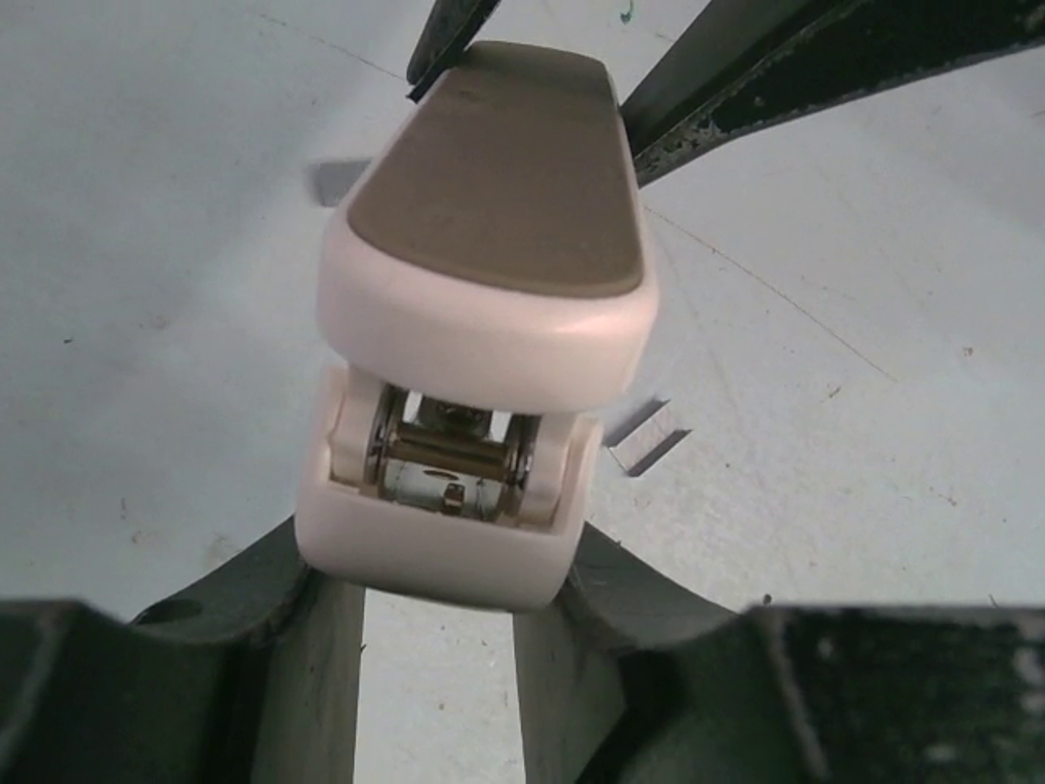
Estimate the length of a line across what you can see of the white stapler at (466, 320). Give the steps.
Real size: about 2.6 cm
Edges: (317, 294), (641, 351)
Apparent size = sqrt((641 - 317)^2 + (351 - 294)^2) = 329 px
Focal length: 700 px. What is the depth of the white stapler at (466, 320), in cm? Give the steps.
Distance from the camera = focal length * real size / apparent size = 700 * 2.6 / 329 = 5.5 cm
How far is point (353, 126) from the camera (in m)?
0.235
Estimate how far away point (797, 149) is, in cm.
26.8
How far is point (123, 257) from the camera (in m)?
0.213
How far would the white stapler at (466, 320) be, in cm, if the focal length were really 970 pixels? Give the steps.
Distance from the camera = focal length * real size / apparent size = 970 * 2.6 / 329 = 7.7 cm
